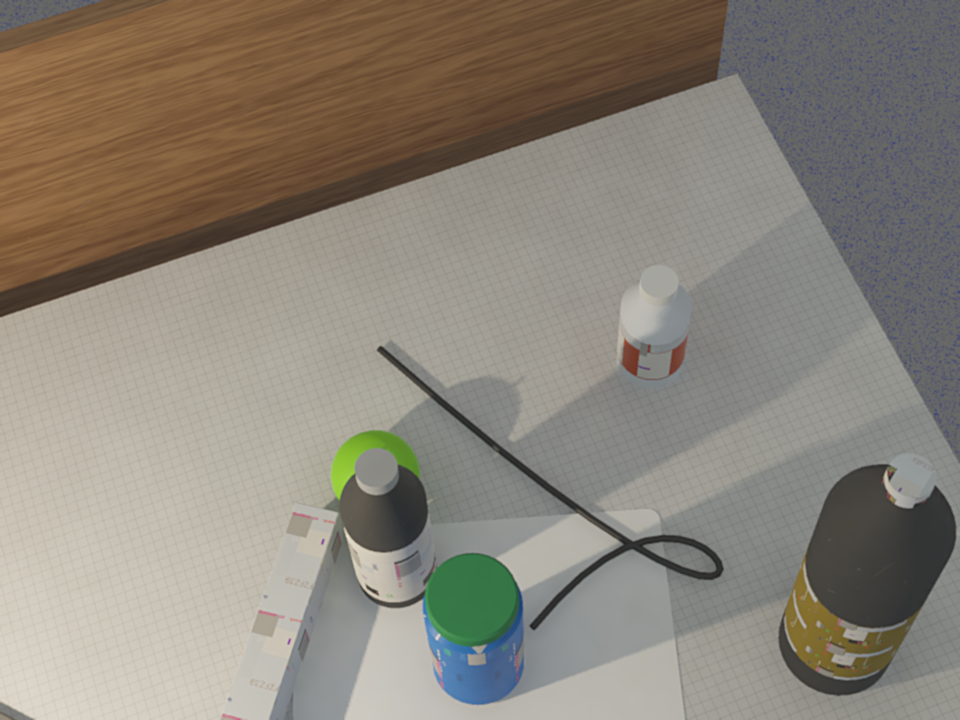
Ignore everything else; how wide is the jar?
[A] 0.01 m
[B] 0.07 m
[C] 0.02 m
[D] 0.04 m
B
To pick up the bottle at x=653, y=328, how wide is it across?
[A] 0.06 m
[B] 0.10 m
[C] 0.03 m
A
